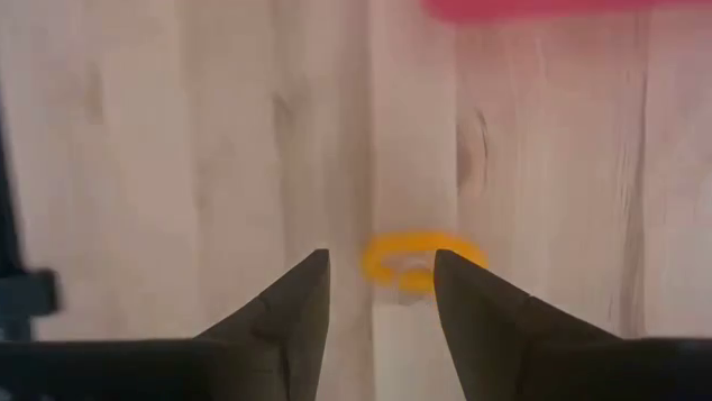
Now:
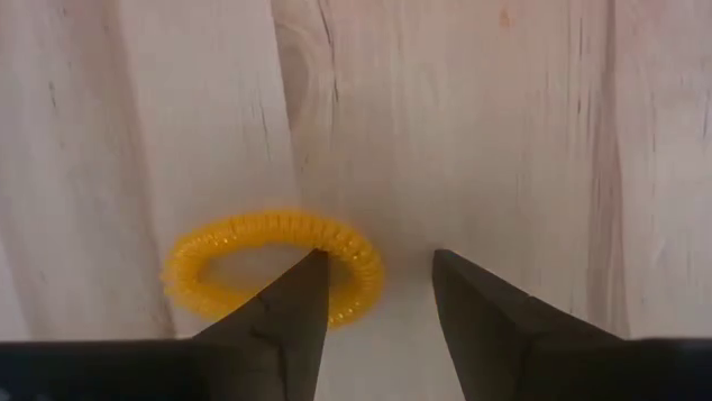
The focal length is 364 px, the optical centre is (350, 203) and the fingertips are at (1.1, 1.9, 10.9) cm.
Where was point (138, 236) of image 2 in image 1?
[363, 242]
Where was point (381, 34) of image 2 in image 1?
[514, 147]
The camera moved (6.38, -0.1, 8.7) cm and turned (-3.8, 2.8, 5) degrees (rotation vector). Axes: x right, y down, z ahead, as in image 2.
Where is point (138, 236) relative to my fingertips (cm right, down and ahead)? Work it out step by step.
Same point in image 1: (363, 242)
Lens distortion: small
With the camera's turn undone = (363, 242) rotated by (3.8, -2.8, -5) degrees = (347, 217)
Parallax in x = 347 - 138 = 209 px
Pixels from centre = 347 - 350 = -3 px
Depth = (focal length * move right - pixels from centre * move ahead) / parallax = (364 * 6.38 - (-3) * 8.7) / 209 = (2322.32 - (-26.1)) / 209 = 2348.42 / 209 = 11.2 cm
Right of the camera = (x - centre x) * depth / focal length = (138 - 350) * 11.2 / 364 = -6.5 cm
Down from the camera = (y - centre y) * depth / focal length = (236 - 203) * 11.2 / 364 = 1.0 cm
From the fingertips = (right, down, depth) - fingertips = (-6.5, 1.0, 11.2) - (1.1, 1.9, 10.9) = (-7.6, -0.9, 0.3) cm
Between the fingers? no
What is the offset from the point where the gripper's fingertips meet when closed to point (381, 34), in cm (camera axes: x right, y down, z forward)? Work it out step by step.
Same point in image 1: (514, 147)
Lens distortion: small
With the camera's turn undone = (514, 147) rotated by (3.8, -2.8, -5) degrees = (489, 110)
Parallax in x = 489 - 381 = 108 px
Pixels from centre = 489 - 350 = 139 px
Depth = (focal length * move right - pixels from centre * move ahead) / parallax = (364 * 6.38 - 139 * 8.7) / 108 = (2322.32 - 1209.3) / 108 = 1113.02 / 108 = 10.3 cm
Right of the camera = (x - centre x) * depth / focal length = (381 - 350) * 10.3 / 364 = 0.9 cm
Down from the camera = (y - centre y) * depth / focal length = (34 - 203) * 10.3 / 364 = -4.8 cm
From the fingertips = (right, down, depth) - fingertips = (0.9, -4.8, 10.3) - (1.1, 1.9, 10.9) = (-0.2, -6.7, -0.6) cm
Between the fingers? no
